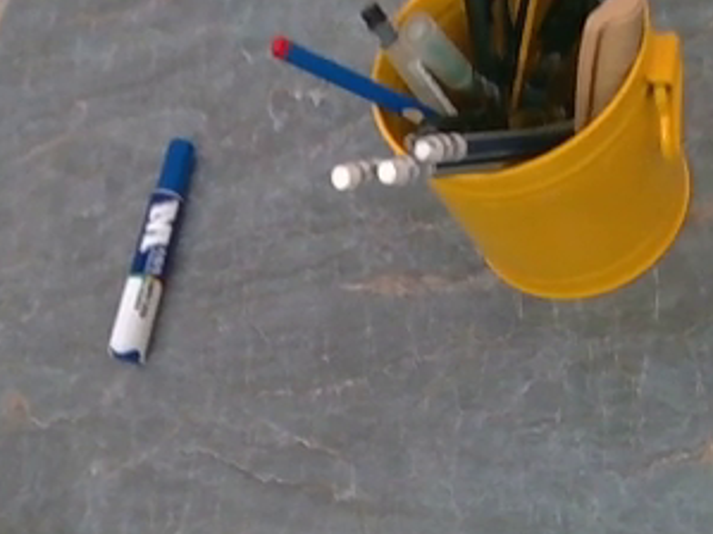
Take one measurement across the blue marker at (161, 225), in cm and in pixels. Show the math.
Physical size ≈ 12.7 cm
Edge pixels: (125, 357), (185, 142)
Size in the image = √((185 − 125)² + (357 − 142)²) = 223 px
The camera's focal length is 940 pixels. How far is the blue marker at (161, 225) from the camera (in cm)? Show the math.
Depth = focal length × physical size / size in the image = 940 × 12.7 / 223 = 53.5 cm
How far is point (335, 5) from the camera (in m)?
0.512
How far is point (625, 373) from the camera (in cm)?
37.8
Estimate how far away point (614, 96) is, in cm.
29.0
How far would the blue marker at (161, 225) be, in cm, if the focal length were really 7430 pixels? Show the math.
Depth = focal length × physical size / size in the image = 7430 × 12.7 / 223 = 423.1 cm
